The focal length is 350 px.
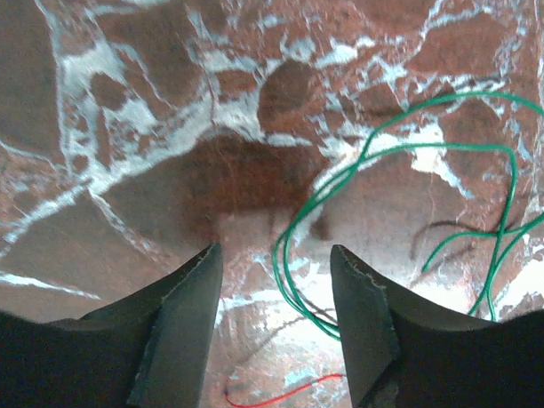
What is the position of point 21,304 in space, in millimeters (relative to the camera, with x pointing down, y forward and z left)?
(45, 155, 112)

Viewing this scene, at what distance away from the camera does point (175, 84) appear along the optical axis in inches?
5.12

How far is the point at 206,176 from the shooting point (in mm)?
143

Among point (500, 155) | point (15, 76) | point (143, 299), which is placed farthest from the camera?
point (500, 155)

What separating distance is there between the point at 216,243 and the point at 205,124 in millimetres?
47

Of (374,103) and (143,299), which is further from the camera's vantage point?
(374,103)

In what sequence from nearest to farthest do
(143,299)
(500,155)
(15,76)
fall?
(143,299) < (15,76) < (500,155)

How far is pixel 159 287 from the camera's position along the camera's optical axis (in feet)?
0.32

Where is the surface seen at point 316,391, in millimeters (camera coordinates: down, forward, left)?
(101, 186, -24)

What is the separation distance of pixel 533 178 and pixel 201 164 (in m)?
0.15

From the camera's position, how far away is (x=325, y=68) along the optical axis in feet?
0.43

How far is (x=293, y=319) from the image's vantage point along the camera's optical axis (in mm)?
169

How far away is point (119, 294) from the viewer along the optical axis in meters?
0.16

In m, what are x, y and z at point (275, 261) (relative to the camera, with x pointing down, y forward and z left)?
(0.026, 0.157, -0.001)

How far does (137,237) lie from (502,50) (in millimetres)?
167

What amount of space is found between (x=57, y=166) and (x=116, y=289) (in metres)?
0.06

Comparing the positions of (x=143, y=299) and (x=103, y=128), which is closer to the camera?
(x=143, y=299)

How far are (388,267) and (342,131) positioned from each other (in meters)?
0.07

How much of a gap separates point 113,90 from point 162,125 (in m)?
0.02

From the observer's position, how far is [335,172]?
0.15 meters

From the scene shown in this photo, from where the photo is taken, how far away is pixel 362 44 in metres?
0.13

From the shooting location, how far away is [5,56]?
123mm

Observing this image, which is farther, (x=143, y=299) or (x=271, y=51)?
(x=271, y=51)
